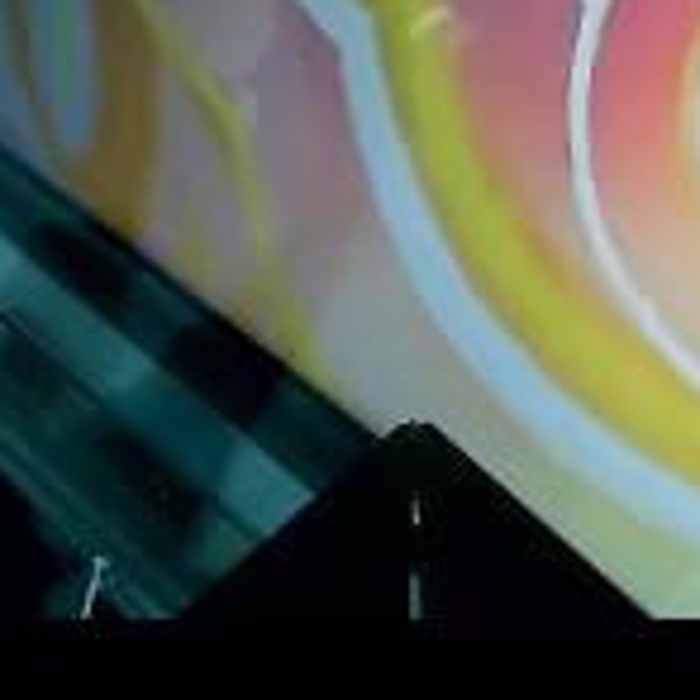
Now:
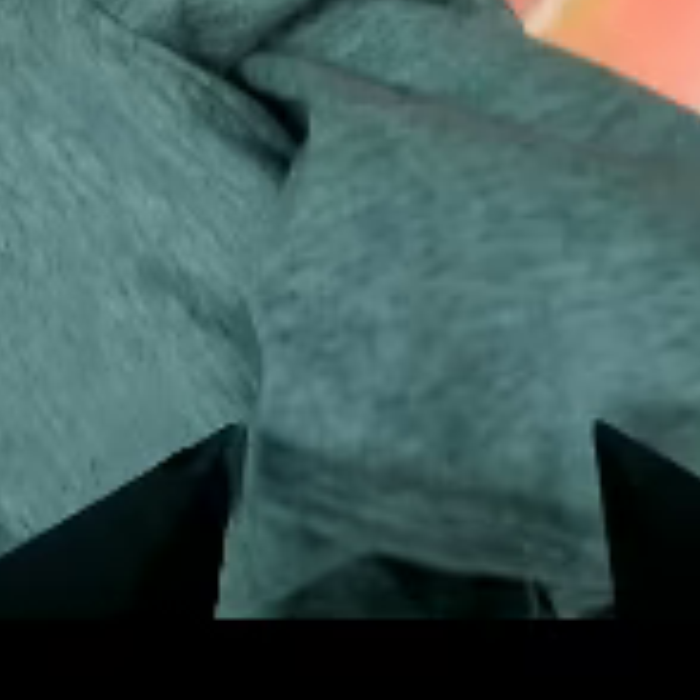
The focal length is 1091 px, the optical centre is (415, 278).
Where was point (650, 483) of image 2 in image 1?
on the gripper
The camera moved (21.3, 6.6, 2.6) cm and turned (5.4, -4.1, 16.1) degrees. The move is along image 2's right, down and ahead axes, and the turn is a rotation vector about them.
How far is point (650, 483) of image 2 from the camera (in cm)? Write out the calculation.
Same point in image 1: it moves with the camera, so can't triangulate
Depth ≈ 16.7 cm
